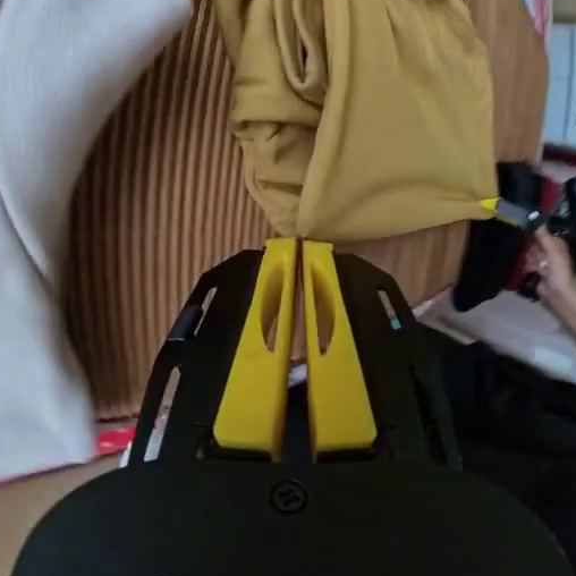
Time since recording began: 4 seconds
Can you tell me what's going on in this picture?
A gripper is at the edge of a piece of bunched fabric on a brown ribbed surface, while a hand on the right holds another tool against the same fabric.
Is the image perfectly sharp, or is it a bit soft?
A bit soft and blurry
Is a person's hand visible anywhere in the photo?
Yes, a hand can be seen at the right side.
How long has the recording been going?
It has been going for 4 seconds.
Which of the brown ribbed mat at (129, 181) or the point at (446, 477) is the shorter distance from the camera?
The point at (446, 477).
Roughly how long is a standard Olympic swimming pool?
An Olympic swimming pool is 50 metres long.
